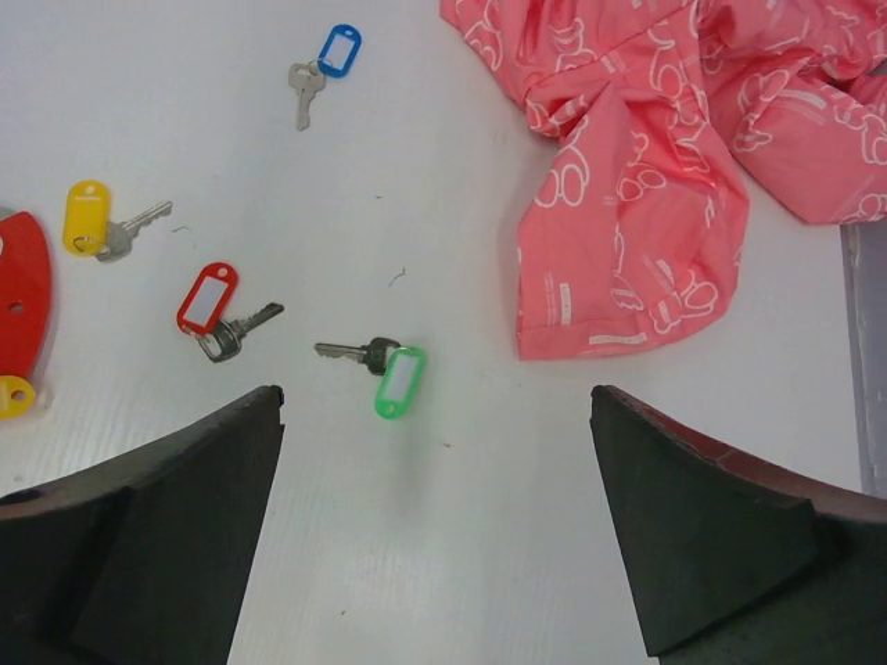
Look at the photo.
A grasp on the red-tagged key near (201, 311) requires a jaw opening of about 23 mm.
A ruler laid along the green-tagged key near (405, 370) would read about 45 mm.
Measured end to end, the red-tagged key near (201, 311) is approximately 47 mm.
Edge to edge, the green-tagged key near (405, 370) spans 21 mm.
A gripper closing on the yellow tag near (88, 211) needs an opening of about 24 mm.
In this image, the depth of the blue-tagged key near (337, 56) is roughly 383 mm.
